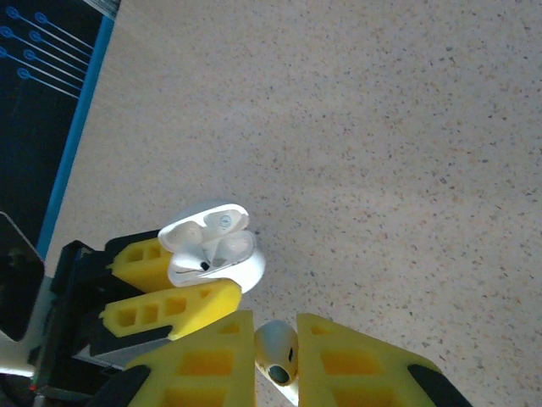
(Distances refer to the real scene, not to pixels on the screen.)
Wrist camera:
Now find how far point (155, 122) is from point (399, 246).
37.8 cm
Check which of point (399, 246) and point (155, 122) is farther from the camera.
Point (155, 122)
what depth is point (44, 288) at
17.9 cm
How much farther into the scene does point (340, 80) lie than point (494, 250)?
9.6 cm
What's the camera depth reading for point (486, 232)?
21.4 cm
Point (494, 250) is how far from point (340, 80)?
19.1 cm
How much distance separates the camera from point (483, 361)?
20.0 cm
